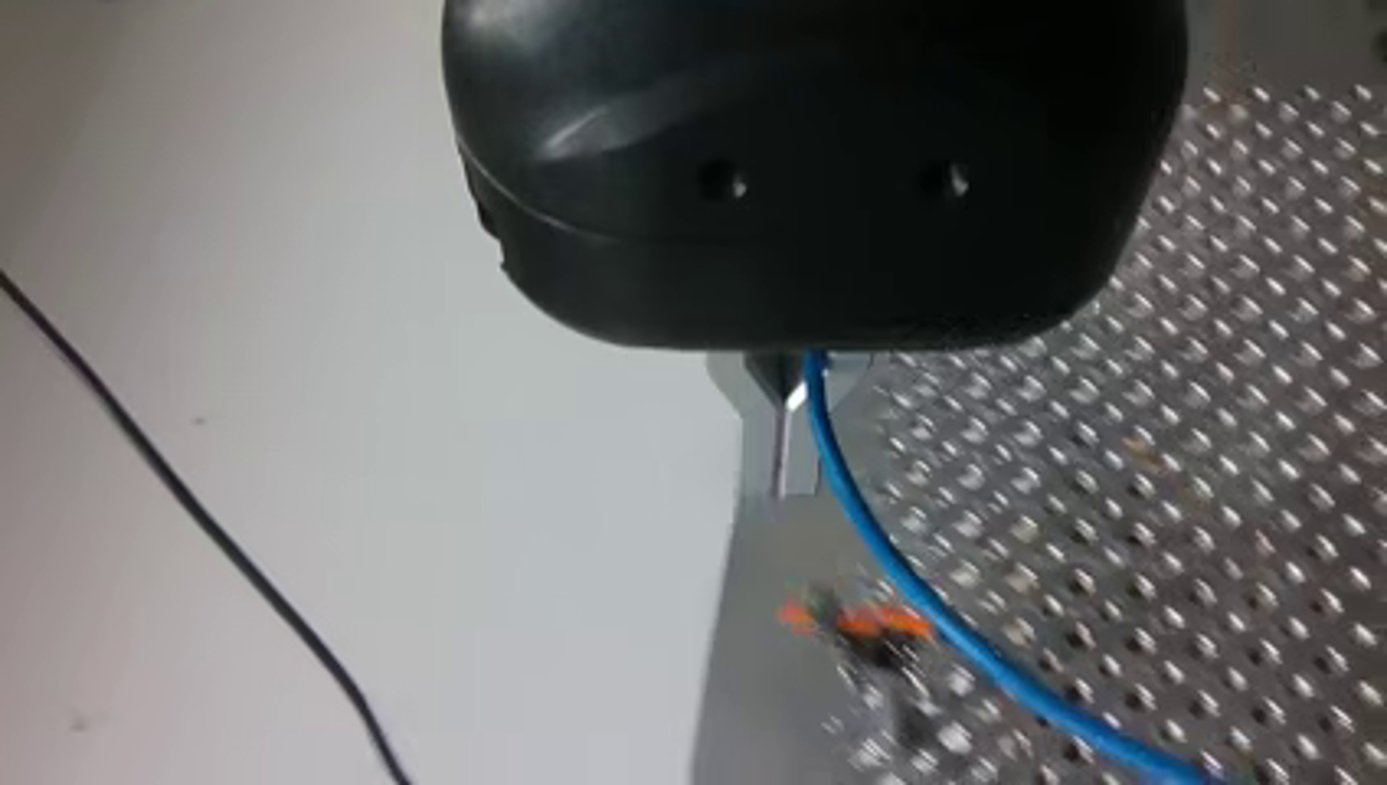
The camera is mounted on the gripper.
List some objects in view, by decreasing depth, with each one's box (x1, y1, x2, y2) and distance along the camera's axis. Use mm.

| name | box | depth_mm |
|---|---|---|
| perforated metal sheet | [694, 0, 1387, 785] | 368 |
| orange and black object | [779, 589, 932, 671] | 368 |

